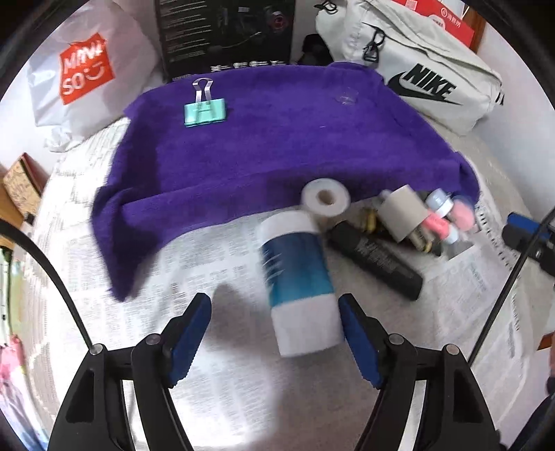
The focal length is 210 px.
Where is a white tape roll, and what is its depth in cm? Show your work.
Pixel: (324, 198)
Edge pixels: (310, 181), (340, 217)
Span in the image = sqrt((340 - 310)**2 + (217 - 181)**2) = 47 px
True span ~ 2.9 cm
Distance from the camera = focal length * true span / span in the image = 210 * 2.9 / 47 = 13.0 cm
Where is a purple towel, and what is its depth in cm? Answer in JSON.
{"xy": [176, 179], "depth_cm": 16.2}
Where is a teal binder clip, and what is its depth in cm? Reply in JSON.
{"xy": [207, 111], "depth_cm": 18.9}
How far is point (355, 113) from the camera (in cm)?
21.7
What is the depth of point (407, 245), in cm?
14.5
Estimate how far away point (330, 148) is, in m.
0.18
